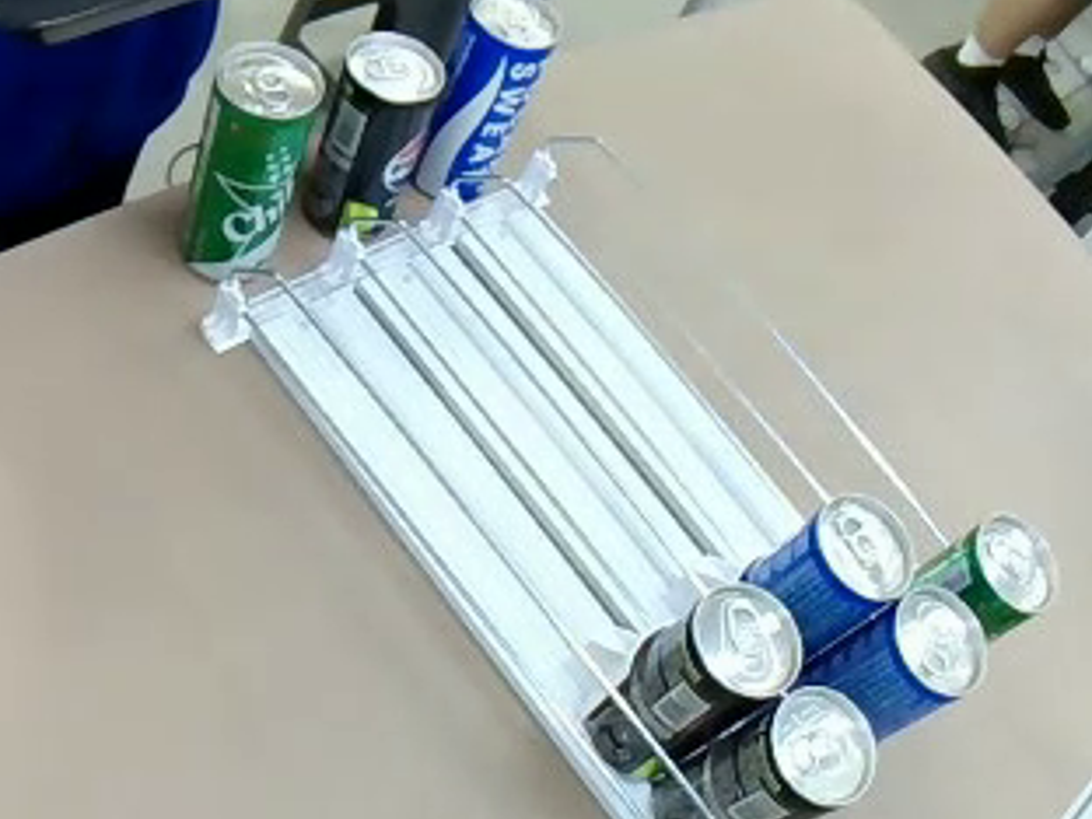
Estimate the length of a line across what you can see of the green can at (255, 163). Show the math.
True span ≈ 4.8 cm
Edges: (201, 147), (294, 176)
Span in the image = √((294 - 201)² + (176 - 147)²) = 97 px
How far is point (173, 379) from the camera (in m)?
0.635
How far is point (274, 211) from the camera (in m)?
0.631
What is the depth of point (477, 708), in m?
0.606
